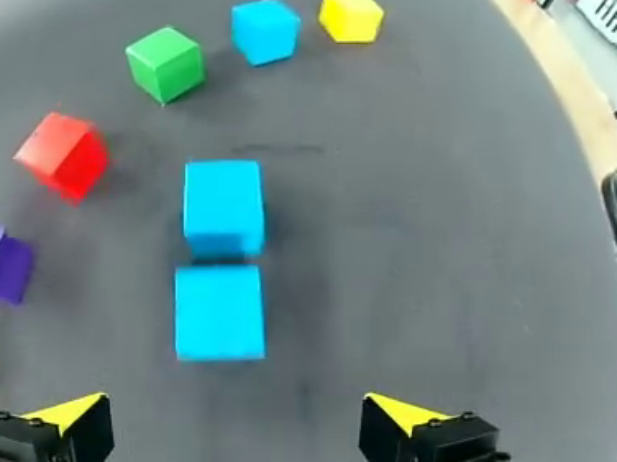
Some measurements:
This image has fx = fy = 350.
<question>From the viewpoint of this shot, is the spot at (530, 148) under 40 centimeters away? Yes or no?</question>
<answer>yes</answer>
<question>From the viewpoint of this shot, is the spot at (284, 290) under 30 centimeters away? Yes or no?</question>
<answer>yes</answer>
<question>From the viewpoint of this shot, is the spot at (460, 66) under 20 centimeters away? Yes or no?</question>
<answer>no</answer>
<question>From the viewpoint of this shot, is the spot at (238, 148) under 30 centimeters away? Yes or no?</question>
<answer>yes</answer>
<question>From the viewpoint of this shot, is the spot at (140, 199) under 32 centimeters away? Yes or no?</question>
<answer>yes</answer>
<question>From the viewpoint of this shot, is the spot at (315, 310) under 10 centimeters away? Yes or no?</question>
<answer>no</answer>
